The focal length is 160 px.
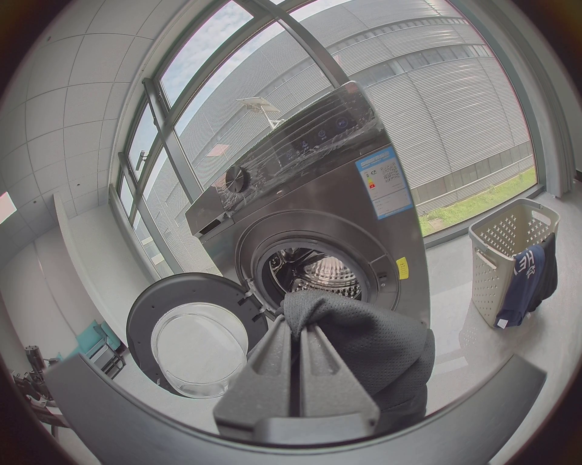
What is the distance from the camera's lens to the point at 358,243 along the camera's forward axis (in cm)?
29.8

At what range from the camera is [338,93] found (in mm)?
198

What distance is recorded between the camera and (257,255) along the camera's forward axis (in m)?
0.417

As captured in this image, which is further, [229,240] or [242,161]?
[229,240]

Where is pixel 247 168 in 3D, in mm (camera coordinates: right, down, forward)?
(-92, -132, 309)

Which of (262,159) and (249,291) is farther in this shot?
(249,291)

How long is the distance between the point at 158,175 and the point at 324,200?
2328 mm

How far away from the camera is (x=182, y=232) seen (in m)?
1.777

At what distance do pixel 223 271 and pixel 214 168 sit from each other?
3.703 ft

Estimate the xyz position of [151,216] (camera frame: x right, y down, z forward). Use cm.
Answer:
(-226.8, -25.1, 202.2)

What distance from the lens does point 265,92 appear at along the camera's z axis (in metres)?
0.864

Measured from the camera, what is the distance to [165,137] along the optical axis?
115.7 centimetres

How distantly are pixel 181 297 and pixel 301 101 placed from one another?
116.9cm

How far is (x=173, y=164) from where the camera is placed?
1221mm

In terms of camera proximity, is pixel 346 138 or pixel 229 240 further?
pixel 229 240

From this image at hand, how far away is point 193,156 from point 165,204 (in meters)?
0.922

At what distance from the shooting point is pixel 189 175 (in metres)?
1.310
